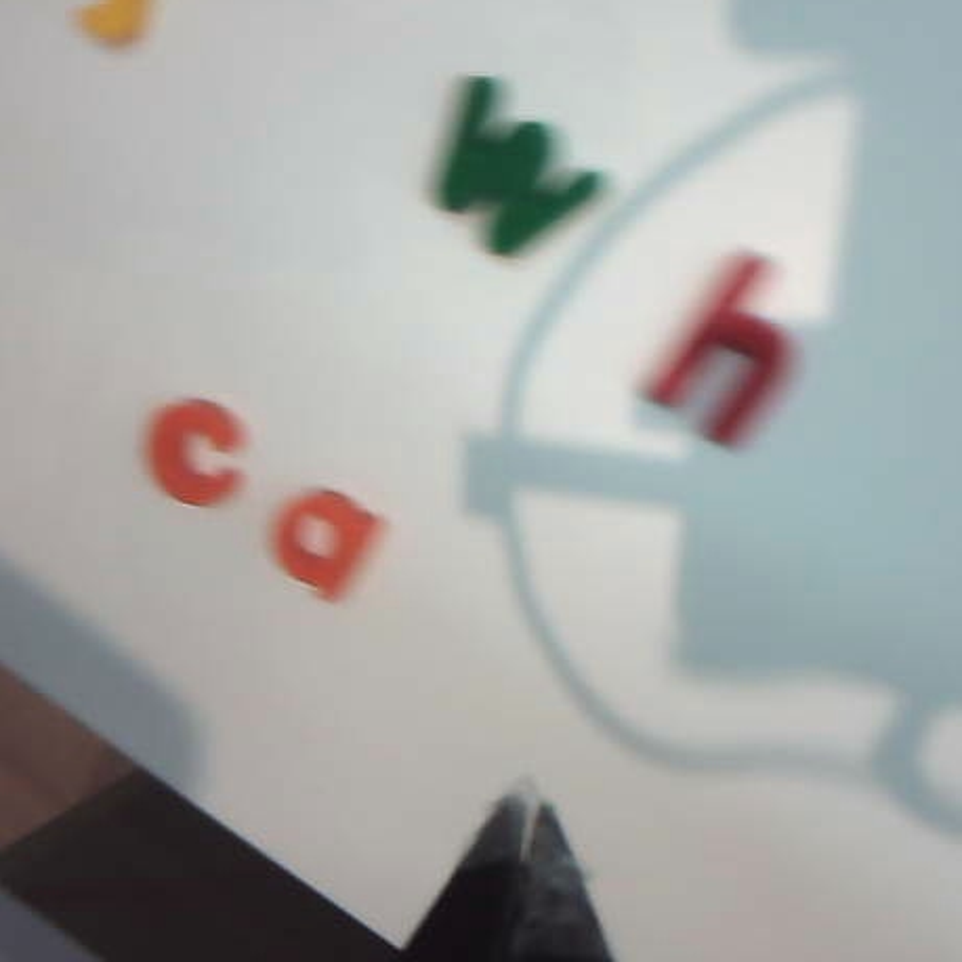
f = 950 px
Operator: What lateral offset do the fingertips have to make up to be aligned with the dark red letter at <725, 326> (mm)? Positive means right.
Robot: +27
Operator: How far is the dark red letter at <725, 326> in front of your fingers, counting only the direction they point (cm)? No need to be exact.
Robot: 9
